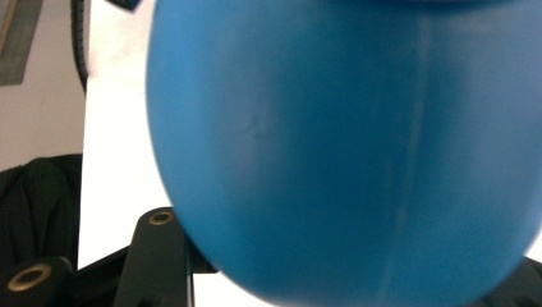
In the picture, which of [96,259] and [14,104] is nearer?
[96,259]

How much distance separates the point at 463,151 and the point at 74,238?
16.46 inches

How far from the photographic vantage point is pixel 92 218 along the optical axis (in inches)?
10.08

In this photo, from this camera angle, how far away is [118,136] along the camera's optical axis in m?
0.291

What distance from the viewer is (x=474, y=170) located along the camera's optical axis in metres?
0.049

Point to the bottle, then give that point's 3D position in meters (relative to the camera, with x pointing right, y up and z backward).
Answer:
[345, 147], at (0.013, 0.001, -0.048)

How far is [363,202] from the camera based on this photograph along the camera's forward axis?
5.2 centimetres

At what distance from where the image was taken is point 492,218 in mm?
53

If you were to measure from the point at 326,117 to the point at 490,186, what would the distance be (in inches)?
1.30

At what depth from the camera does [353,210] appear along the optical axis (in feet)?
0.171

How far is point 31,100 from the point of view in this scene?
930 mm

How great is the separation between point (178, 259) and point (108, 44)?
0.366 m

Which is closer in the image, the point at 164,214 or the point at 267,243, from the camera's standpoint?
the point at 267,243

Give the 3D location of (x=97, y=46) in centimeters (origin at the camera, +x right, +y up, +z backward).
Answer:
(-21.4, 13.2, -34.2)

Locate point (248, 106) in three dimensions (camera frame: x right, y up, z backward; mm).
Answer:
(-4, 8, -48)

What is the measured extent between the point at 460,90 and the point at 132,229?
272 mm

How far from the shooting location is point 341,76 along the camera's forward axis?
0.045 meters

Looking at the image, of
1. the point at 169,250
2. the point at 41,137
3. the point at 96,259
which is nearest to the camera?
the point at 169,250
